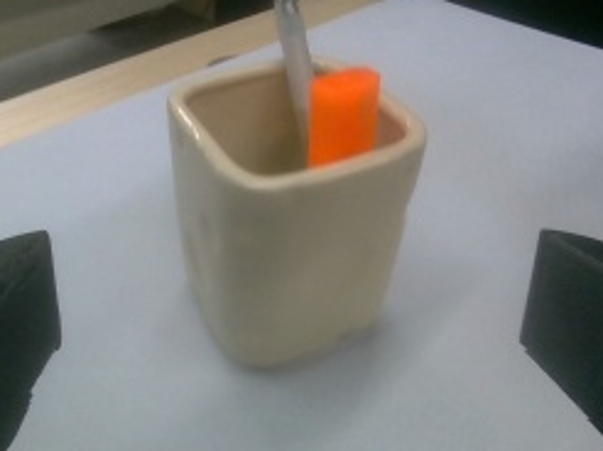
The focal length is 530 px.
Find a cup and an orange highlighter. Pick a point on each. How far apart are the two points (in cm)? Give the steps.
Cup: pixel (290, 226), depth ≈ 17.8 cm
Orange highlighter: pixel (344, 91), depth ≈ 17.2 cm
Difference across the image ≈ 4.7 cm
Depth difference = 17.8 - 17.2 = 0.6 cm
Straight-line distance = √(difference across the image² + depth difference²) = √(4.7² + 0.6²) = 4.7 cm
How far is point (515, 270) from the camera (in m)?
0.284
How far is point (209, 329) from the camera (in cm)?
25.5
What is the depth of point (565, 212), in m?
0.320
